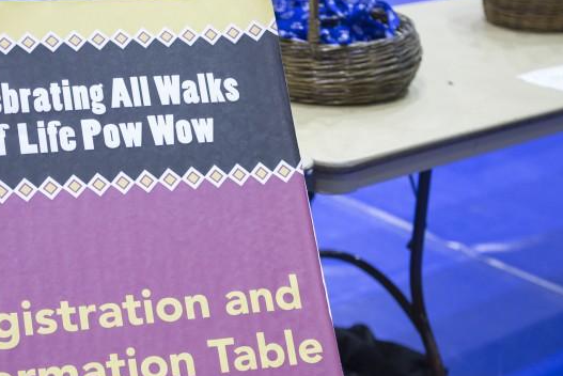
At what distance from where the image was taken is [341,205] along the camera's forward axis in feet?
11.2

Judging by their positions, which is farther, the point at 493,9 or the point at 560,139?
the point at 560,139

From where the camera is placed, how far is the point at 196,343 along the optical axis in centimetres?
118

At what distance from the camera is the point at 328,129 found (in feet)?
5.85

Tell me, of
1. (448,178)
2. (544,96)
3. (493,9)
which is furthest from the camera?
(448,178)

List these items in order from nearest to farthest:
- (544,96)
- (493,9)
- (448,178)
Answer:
(544,96) < (493,9) < (448,178)

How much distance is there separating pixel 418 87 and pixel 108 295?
1.02 meters

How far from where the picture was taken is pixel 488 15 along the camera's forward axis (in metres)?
2.50

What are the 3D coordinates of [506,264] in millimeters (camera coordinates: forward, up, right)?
(3076, -217, 638)

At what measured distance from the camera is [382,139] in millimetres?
1744

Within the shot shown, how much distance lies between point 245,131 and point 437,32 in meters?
1.26

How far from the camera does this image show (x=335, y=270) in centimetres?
297

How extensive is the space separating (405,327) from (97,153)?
5.32ft

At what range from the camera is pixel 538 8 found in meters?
2.39

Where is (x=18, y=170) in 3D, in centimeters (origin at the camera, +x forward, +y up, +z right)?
(117, 2, -29)

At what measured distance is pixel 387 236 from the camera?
3.19 meters

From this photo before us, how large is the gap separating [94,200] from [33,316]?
0.15 meters

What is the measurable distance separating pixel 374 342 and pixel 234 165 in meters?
1.31

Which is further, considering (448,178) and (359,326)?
(448,178)

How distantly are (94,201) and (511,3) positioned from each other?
1474 millimetres

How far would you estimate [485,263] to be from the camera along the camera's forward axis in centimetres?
307

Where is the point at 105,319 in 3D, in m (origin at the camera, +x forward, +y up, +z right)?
(1.15, -0.14, -0.19)

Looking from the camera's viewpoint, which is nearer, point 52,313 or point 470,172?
point 52,313
